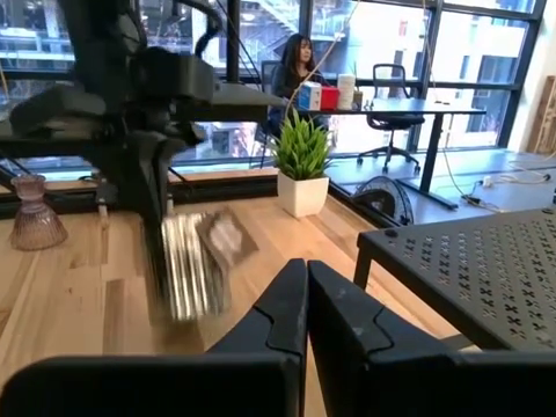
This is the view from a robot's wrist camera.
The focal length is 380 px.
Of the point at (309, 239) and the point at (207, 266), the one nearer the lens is the point at (207, 266).
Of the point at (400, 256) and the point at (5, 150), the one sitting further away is the point at (5, 150).
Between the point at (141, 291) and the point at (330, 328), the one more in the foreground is the point at (330, 328).
